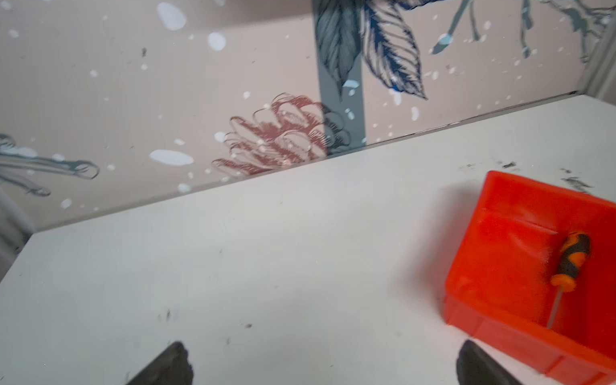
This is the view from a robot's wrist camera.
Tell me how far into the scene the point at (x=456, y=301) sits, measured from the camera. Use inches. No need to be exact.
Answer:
9
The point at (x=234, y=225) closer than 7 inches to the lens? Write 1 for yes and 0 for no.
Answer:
0
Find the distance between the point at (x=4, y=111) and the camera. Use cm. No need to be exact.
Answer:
39
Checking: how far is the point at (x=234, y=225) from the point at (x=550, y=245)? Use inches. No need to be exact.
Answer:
16
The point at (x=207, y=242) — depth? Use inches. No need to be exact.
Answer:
15
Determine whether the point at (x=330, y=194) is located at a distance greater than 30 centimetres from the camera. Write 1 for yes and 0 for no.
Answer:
1
